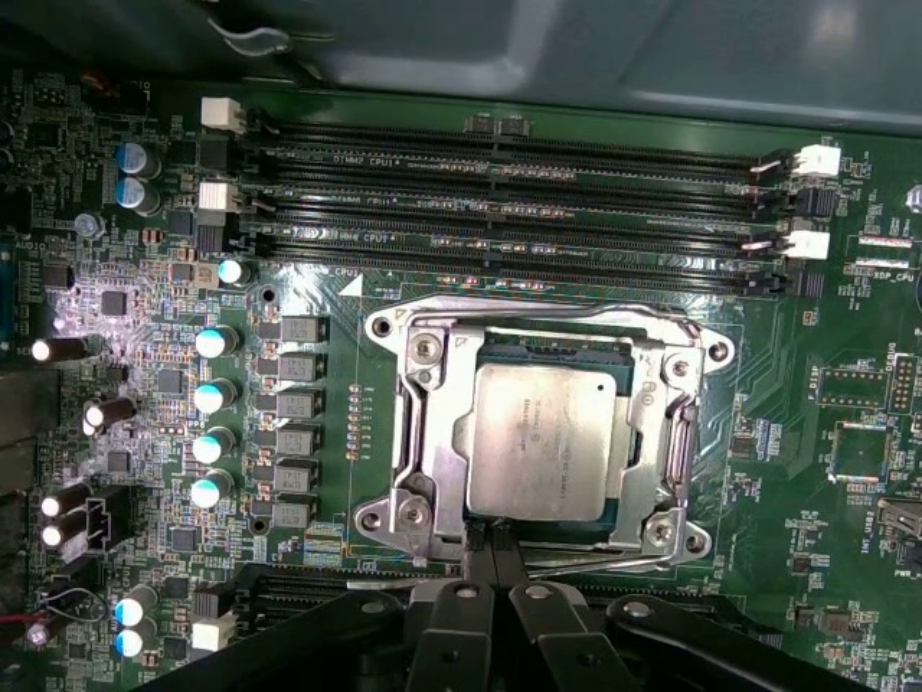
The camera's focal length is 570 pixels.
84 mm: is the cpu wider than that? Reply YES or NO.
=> NO
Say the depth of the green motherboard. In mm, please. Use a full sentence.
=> The estimated depth of the green motherboard from the camera is 160 mm.
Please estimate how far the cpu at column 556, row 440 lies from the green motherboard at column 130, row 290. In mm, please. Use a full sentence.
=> distance from the cpu to the green motherboard is roughly 127 mm
